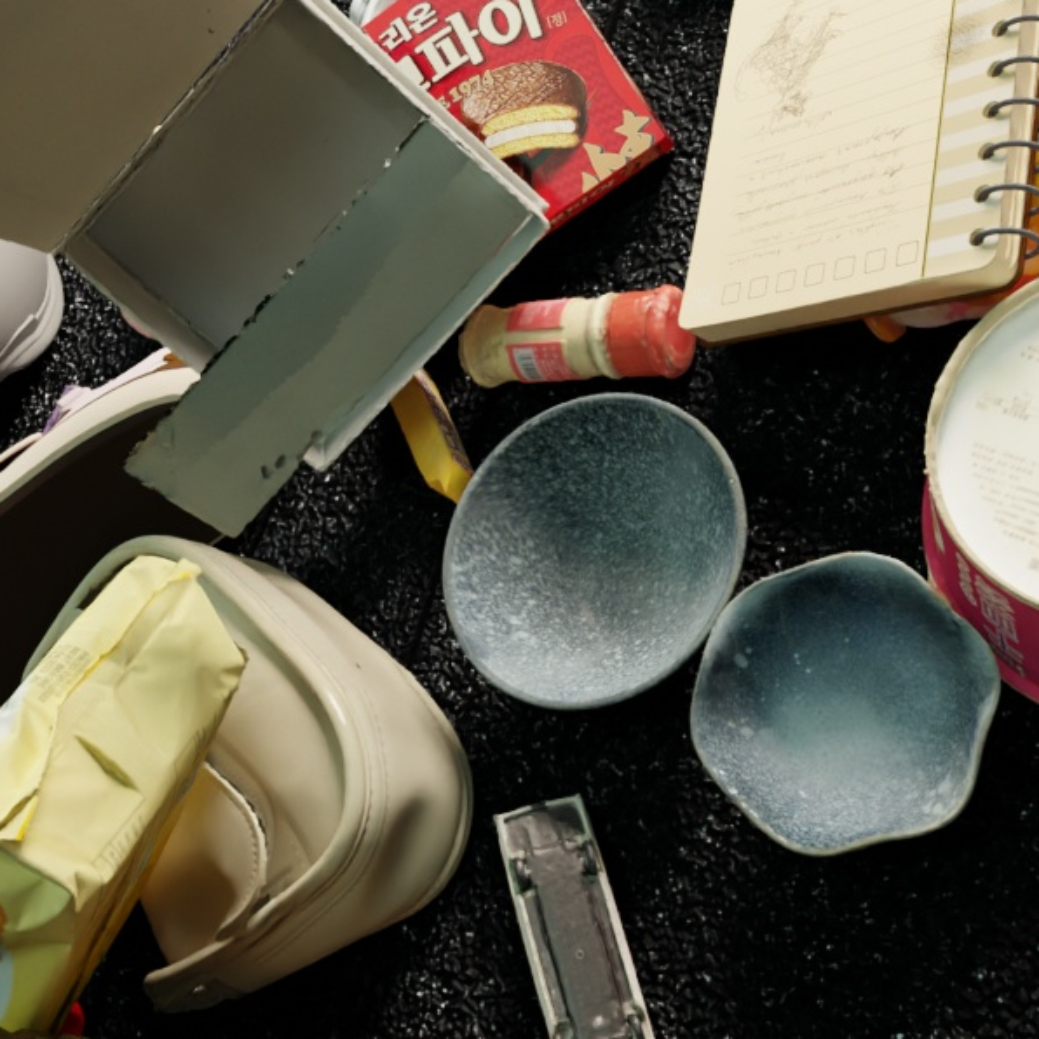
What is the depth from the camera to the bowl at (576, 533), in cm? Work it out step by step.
Opposite edges: (594, 395), (594, 709)
True span across the line of sight ≈ 13.3 cm
Span in the image = 709 - 395 = 314 px
Focal length ≈ 1600 px
Depth = focal length · true span / span in the image = 1600 · 13.3 / 314 = 67.8 cm
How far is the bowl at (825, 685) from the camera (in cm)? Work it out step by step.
Opposite edges: (690, 703), (998, 703)
True span across the line of sight ≈ 11.5 cm
Span in the image = 998 - 690 = 308 px
Depth = focal length · true span / span in the image = 1600 · 11.5 / 308 = 59.7 cm
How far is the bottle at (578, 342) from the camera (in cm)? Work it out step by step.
Opposite edges: (459, 351), (696, 339)
True span across the line of sight ≈ 11.1 cm
Span in the image = √((696 - 459)² + (351 - 339)²) = 237 px
Depth = focal length · true span / span in the image = 1600 · 11.1 / 237 = 74.9 cm
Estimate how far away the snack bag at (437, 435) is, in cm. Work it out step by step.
Opposite edges: (407, 382), (459, 499)
True span across the line of sight ≈ 6.3 cm
Span in the image = √((459 - 407)² + (499 - 382)²) = 128 px
Depth = focal length · true span / span in the image = 1600 · 6.3 / 128 = 78.8 cm
